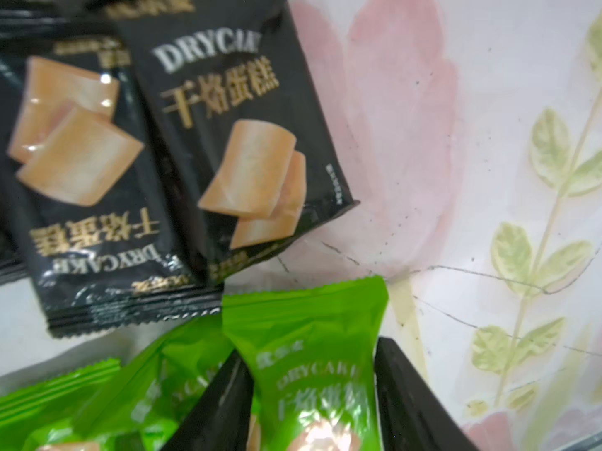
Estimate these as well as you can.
If I tell a helper to swap the black packet at (93, 229) with the green packet at (328, 406), in which direction would they carry the green packet at (328, 406) across the image, left or right?
Answer:
left
Would shifting the black packet at (93, 229) to the right, in the camera's view, reduce its clearance from the green packet at (328, 406)?
Answer:
yes
